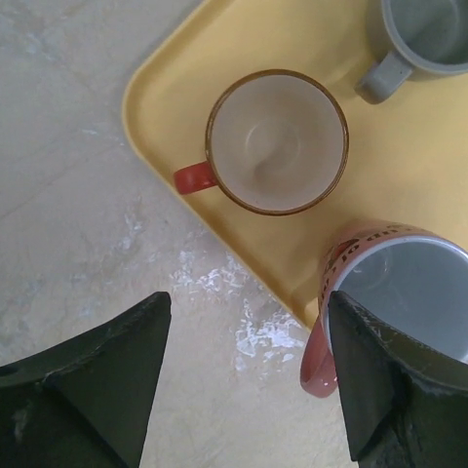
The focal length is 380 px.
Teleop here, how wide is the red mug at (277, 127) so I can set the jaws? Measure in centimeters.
6.5 cm.
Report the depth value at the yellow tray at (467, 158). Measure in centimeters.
22.8 cm.
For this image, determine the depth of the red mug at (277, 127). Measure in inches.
8.8 in.
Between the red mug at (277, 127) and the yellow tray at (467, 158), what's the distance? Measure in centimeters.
11.7 cm.
